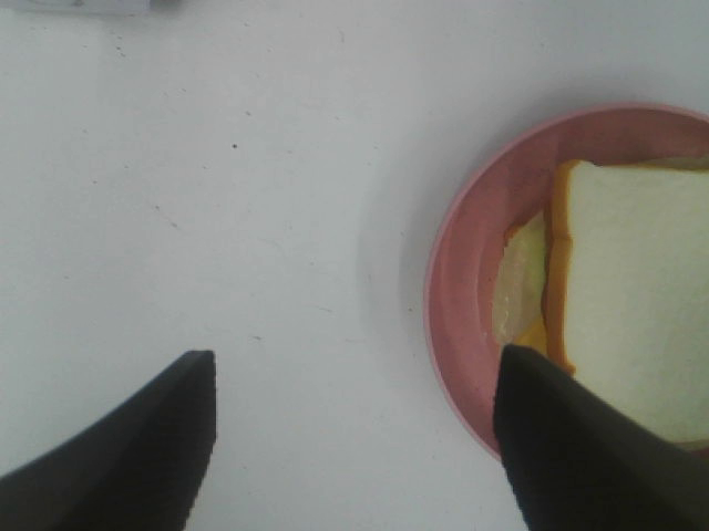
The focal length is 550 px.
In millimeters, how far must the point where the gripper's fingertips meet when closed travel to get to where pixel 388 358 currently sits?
204

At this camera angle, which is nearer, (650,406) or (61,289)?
(650,406)

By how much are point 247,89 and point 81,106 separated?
0.307ft

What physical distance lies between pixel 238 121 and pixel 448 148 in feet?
0.387

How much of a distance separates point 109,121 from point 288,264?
0.128m

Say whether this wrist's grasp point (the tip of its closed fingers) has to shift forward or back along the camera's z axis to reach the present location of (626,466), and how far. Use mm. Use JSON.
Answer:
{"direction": "back", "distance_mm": 47}

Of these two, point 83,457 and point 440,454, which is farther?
point 440,454

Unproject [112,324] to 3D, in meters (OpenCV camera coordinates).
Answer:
(-0.140, 0.046, 0.323)

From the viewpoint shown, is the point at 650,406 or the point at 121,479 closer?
the point at 121,479

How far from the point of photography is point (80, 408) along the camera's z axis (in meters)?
0.328

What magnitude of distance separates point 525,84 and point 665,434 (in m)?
0.190

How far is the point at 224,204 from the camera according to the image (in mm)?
315

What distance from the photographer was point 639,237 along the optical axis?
0.259 metres

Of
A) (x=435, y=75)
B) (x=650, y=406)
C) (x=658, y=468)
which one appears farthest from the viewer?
(x=435, y=75)

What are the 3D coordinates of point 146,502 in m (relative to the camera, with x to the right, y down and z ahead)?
(-0.031, 0.039, 0.084)

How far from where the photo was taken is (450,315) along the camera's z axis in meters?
0.307

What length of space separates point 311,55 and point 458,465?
249 mm

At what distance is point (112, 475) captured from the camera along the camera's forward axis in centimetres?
7.2

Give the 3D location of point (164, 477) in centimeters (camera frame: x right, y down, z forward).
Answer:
(-3.1, 3.8, 9.1)

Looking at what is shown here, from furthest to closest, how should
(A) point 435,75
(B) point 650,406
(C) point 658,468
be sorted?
(A) point 435,75 > (B) point 650,406 > (C) point 658,468

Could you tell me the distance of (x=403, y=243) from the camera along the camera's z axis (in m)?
0.315

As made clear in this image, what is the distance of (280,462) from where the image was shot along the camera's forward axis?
0.329m

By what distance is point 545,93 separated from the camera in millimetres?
306

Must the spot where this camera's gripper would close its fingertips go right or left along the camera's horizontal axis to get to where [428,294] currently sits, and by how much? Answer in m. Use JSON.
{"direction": "right", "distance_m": 0.040}

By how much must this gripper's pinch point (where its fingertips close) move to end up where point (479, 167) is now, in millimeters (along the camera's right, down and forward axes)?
(65, -72, 169)

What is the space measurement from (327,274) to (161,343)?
0.105m

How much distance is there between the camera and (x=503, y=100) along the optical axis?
30.7cm
